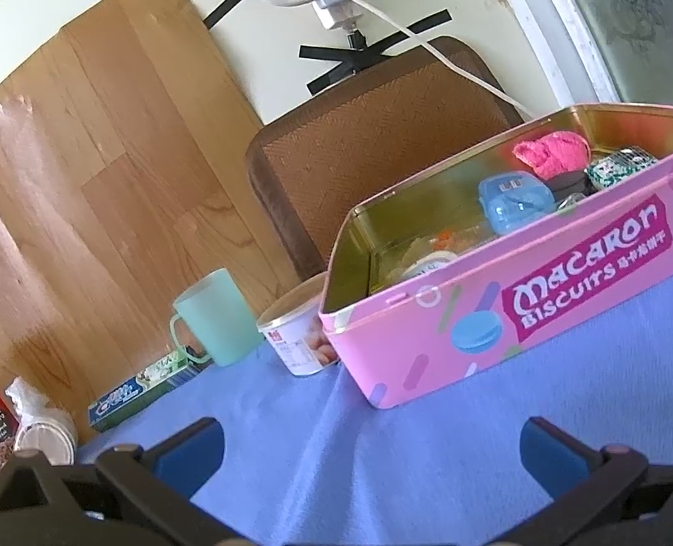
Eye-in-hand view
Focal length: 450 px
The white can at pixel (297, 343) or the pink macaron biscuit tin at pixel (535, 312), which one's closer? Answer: the pink macaron biscuit tin
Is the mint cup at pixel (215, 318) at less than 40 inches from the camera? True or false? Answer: true
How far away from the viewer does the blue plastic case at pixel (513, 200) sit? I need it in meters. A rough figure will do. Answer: ~0.31 meters
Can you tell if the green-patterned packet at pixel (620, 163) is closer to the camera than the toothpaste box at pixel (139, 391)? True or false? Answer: true
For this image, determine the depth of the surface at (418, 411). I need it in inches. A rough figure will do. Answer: ~10 inches
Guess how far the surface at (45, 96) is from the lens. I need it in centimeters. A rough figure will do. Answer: ~53 centimeters
